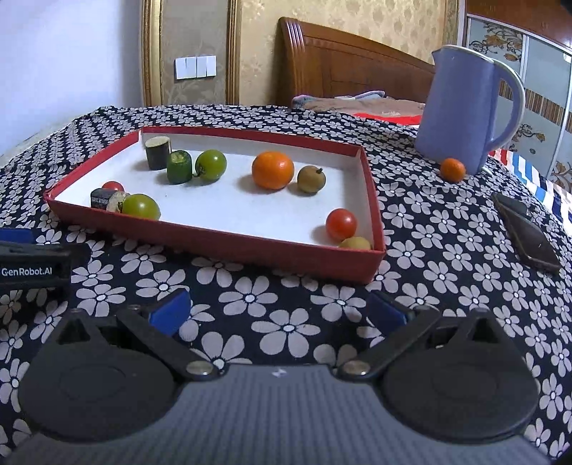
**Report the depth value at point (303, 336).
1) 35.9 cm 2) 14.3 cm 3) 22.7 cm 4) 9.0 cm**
2

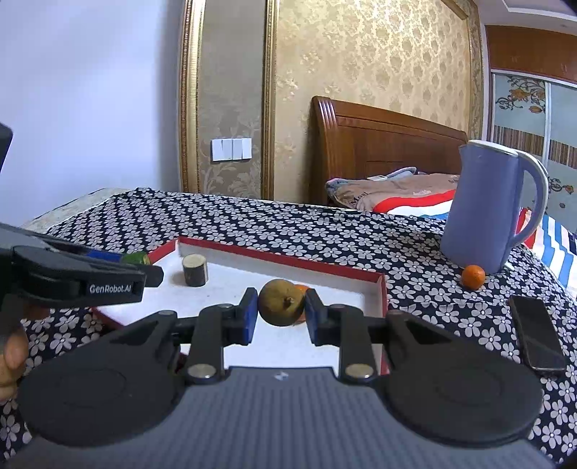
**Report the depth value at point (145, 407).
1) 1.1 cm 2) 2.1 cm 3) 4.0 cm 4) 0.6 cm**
3

